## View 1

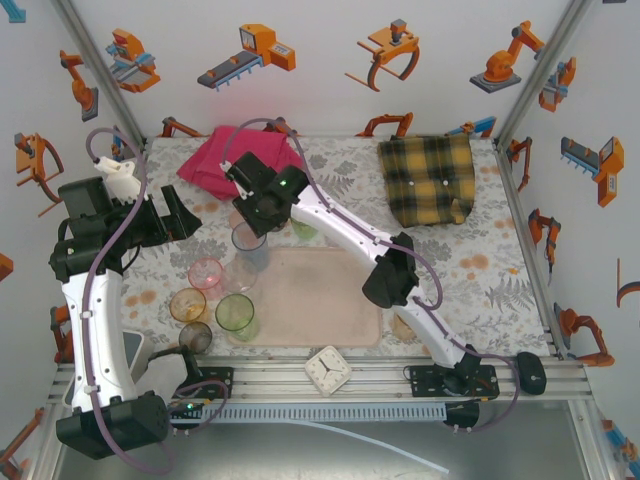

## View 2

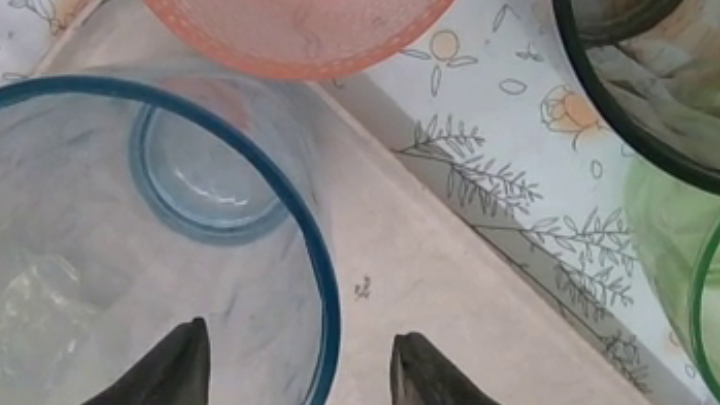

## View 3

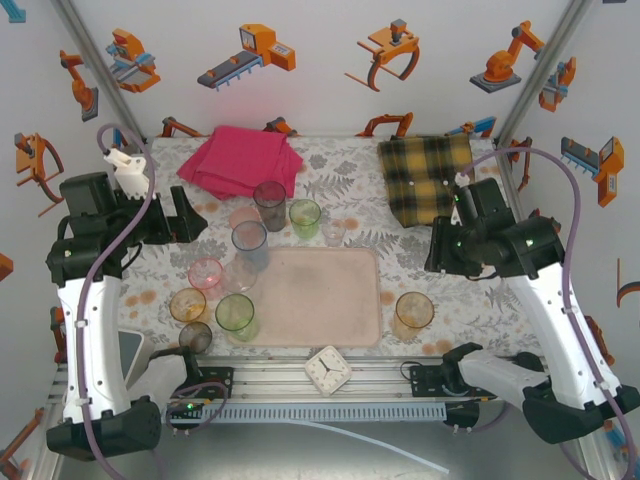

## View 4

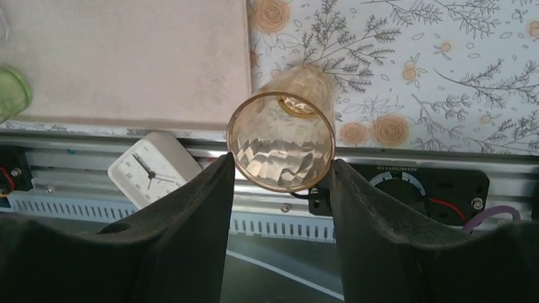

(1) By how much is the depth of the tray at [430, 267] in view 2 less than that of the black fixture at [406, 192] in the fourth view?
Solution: 9.2 centimeters
